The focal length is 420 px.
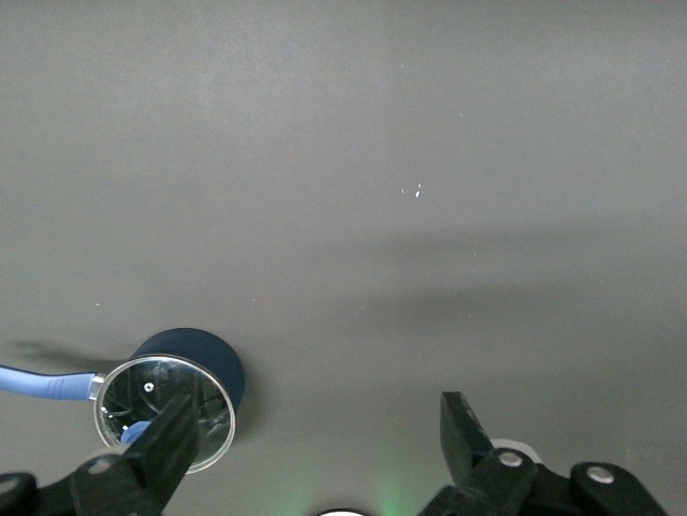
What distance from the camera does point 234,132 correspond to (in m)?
0.49

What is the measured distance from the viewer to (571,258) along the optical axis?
21.50 inches

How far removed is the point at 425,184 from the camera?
0.52m

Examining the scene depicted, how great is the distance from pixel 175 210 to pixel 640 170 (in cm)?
58.2

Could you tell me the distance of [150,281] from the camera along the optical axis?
0.55 meters

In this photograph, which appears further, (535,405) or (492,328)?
(535,405)

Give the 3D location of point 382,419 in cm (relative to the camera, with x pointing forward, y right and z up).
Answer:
(61.4, 5.3, -23.2)

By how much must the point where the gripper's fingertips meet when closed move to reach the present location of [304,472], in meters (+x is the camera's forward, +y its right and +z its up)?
(0.475, -0.055, -0.261)

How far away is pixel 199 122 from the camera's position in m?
0.49

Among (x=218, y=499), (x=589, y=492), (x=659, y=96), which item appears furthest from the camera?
(x=218, y=499)

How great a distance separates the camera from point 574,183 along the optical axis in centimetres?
51.7

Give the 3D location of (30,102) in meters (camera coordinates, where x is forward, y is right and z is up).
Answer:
(0.480, -0.368, 0.186)

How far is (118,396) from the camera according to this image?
50.6cm

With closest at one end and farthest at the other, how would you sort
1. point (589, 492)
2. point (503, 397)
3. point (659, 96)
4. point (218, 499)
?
point (589, 492) < point (659, 96) < point (503, 397) < point (218, 499)

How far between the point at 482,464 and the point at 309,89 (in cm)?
45.9

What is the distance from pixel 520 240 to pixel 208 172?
40.3 cm

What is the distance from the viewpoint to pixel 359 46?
0.47m

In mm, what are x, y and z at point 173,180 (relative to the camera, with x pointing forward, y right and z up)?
(508, -213, 101)

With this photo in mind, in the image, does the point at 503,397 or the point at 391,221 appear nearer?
the point at 391,221

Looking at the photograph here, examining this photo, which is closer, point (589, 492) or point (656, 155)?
point (589, 492)

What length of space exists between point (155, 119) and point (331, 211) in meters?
0.23

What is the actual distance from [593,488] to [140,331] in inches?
22.98

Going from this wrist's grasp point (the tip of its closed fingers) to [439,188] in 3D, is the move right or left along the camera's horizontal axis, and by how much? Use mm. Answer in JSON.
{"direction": "right", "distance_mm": 125}

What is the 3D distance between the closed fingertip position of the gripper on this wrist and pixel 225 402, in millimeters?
390

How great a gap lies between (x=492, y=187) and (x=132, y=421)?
53.8cm

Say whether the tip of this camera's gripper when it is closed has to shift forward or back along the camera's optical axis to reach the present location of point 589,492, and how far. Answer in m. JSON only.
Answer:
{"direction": "back", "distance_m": 0.074}

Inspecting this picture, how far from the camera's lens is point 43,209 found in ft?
1.69
